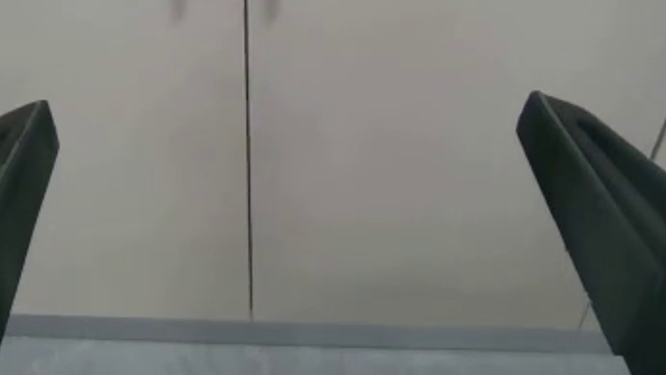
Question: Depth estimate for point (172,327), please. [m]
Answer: 0.865

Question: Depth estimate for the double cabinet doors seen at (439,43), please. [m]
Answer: 0.591

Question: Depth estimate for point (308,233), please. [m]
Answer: 0.729

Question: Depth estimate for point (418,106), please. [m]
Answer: 0.632

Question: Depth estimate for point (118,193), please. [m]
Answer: 0.675

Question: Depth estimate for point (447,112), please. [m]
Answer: 0.639

